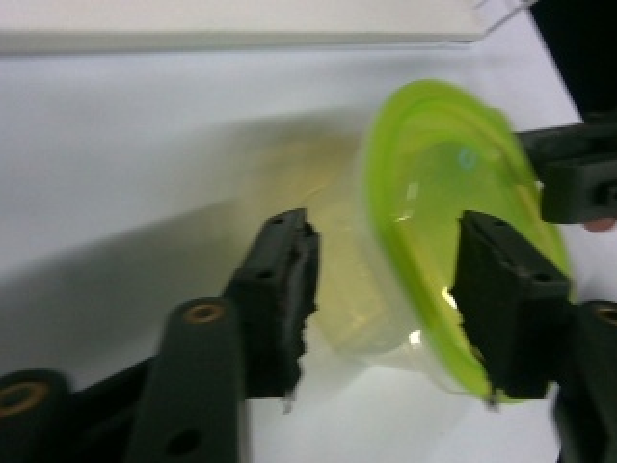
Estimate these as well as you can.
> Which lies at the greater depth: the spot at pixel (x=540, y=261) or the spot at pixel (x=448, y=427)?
spot at pixel (x=448, y=427)
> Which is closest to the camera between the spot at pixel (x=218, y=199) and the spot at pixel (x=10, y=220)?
spot at pixel (x=10, y=220)
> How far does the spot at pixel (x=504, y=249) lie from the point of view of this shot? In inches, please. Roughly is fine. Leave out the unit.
3
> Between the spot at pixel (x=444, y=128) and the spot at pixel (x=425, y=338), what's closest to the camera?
spot at pixel (x=425, y=338)
